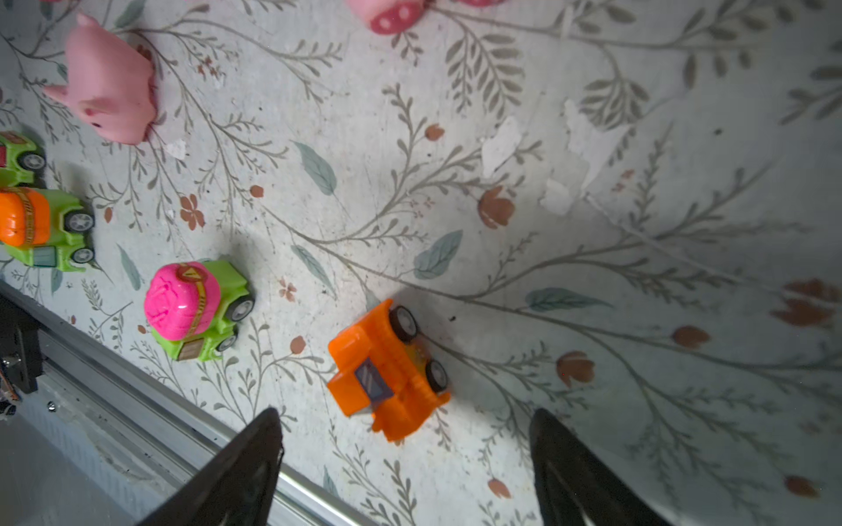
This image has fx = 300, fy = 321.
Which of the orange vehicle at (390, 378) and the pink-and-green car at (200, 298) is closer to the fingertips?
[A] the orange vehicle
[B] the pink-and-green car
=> [A]
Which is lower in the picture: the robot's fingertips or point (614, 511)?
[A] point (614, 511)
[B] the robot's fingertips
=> [A]
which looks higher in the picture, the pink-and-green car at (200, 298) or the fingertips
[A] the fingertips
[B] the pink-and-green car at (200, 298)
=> [B]
